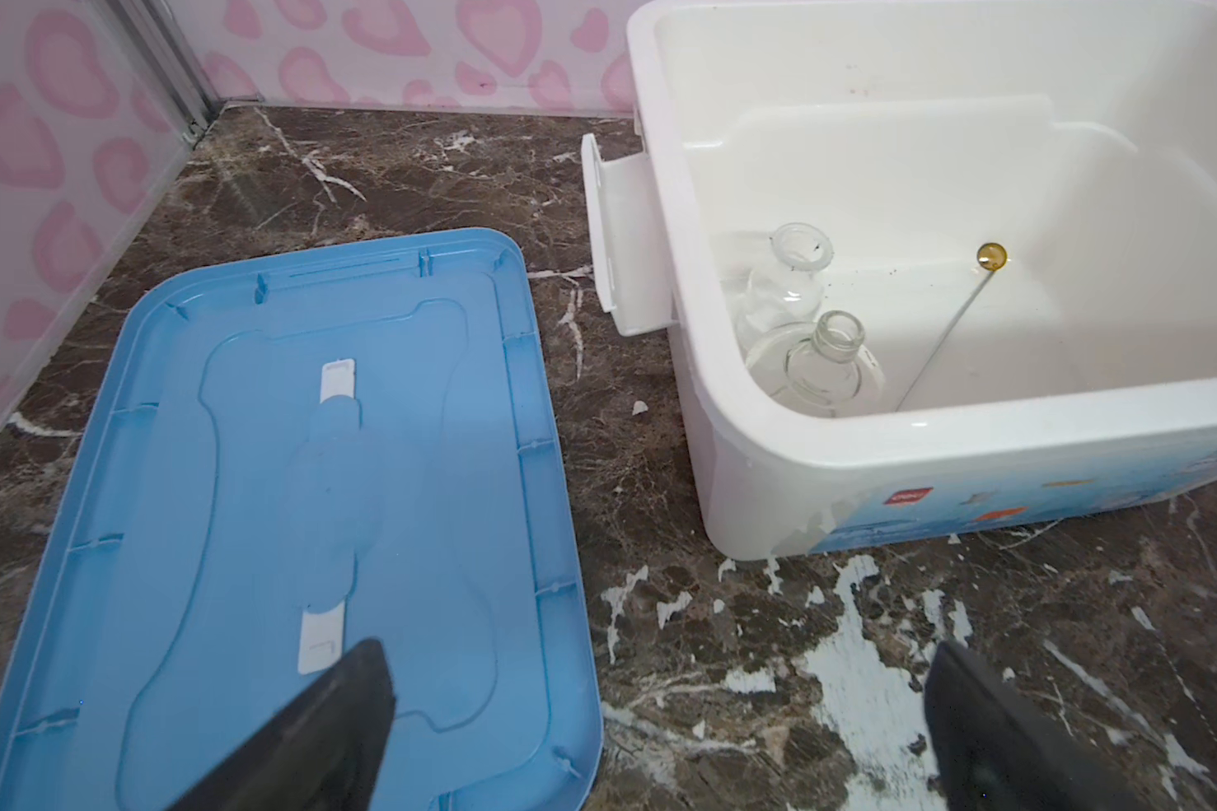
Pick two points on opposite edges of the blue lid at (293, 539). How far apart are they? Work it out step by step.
Real size ≈ 25.7 cm
Opposite edges: (50, 539), (573, 539)
Size in the image = 573 - 50 = 523 px
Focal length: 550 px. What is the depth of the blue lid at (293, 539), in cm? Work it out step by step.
Distance = focal length · real size / size in the image = 550 · 25.7 / 523 = 27.0 cm
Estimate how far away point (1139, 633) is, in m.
0.284
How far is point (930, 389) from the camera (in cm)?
35.7
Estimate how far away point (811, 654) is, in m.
0.272
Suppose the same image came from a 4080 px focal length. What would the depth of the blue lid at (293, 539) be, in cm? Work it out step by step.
Distance = focal length · real size / size in the image = 4080 · 25.7 / 523 = 200.5 cm
